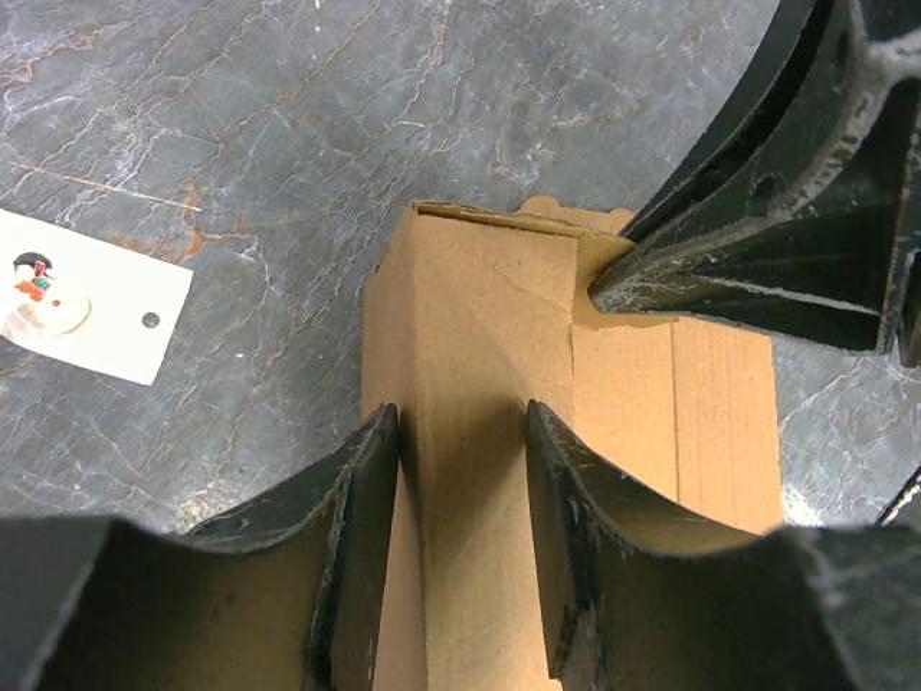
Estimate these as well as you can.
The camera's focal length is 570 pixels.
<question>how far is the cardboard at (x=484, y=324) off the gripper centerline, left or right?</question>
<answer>right 0.6 cm</answer>
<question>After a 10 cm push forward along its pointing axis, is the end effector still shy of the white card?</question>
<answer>no</answer>
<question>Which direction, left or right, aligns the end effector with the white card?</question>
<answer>left</answer>
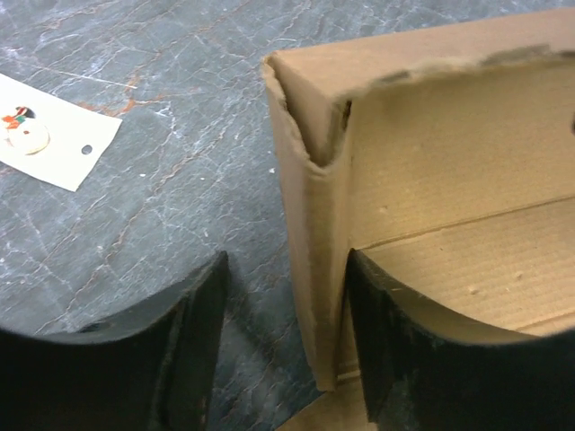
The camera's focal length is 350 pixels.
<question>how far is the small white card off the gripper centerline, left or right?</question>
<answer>left 11.7 cm</answer>
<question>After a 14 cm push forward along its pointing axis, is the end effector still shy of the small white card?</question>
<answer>no</answer>
